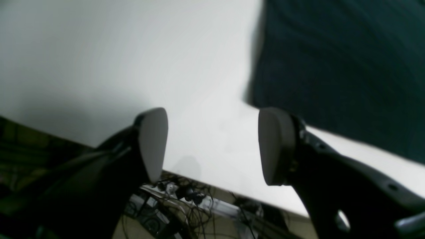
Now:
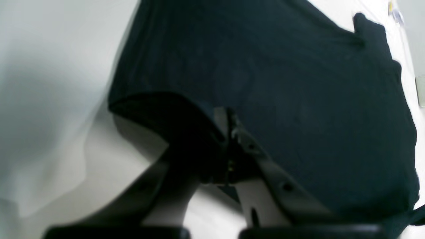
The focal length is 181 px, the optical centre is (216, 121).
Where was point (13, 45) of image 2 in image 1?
[186, 14]
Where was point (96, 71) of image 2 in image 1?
[233, 28]
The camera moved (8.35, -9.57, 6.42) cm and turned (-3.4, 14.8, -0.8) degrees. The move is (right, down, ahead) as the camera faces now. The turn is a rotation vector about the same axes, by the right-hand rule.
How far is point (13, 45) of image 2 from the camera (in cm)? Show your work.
Match in image 1: (186, 14)
Lens distortion: too large to triangulate
Depth: about 15.9 cm
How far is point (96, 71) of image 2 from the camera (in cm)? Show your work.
Match in image 1: (233, 28)
Lens distortion: small
Corrected for the turn = (233, 28) rotated by (3.4, -14.8, 0.8) degrees = (187, 13)
Disparity in x = 187 - 96 = 91 px
Pixels from centre = 187 - 216 = -29 px
Depth = (focal length * move right - pixels from centre * move ahead) / disparity = (181 * 8.35 - (-29) * 6.42) / 91 = (1511.35 - (-186.18)) / 91 = 1697.53 / 91 = 18.7 cm
